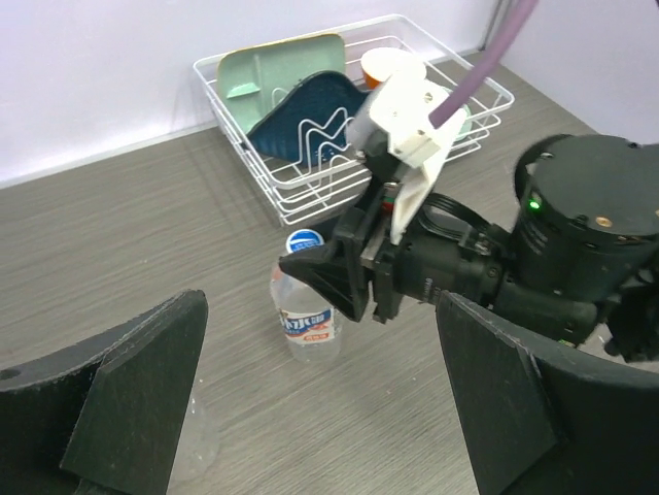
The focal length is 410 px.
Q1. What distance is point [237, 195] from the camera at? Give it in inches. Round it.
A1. 24 in.

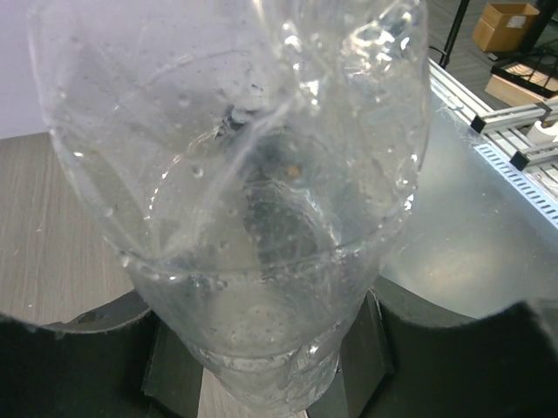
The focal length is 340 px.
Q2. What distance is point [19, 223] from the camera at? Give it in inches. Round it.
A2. 20 in.

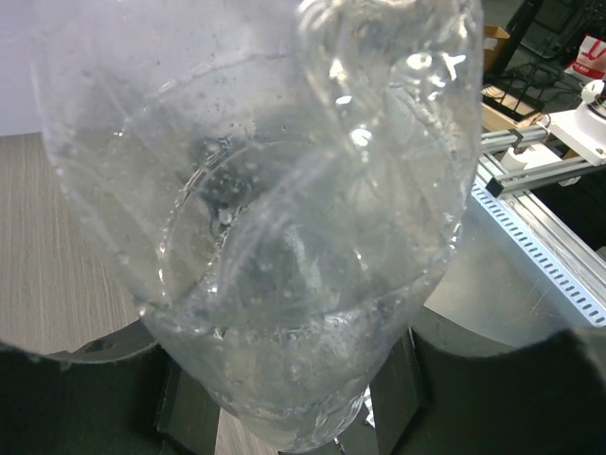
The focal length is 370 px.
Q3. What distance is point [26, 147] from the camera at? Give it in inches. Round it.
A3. 23 in.

